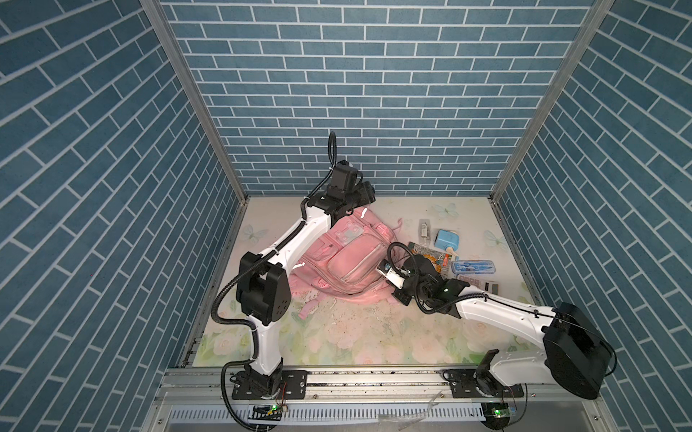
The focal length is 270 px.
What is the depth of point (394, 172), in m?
1.171
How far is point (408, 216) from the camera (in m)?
1.160
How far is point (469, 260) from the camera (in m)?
1.017
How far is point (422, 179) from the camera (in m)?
1.201
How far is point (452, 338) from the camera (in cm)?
84.0
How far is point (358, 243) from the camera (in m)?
1.015
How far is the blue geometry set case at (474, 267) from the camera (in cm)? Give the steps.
Edges: (452, 267), (495, 267)
True span ≈ 16.1 cm
Span in pixels = 495 − 452 = 43 px
Distance from the camera = focal length × true span / span in pixels = 270 × 16.1 / 43 = 101.1 cm
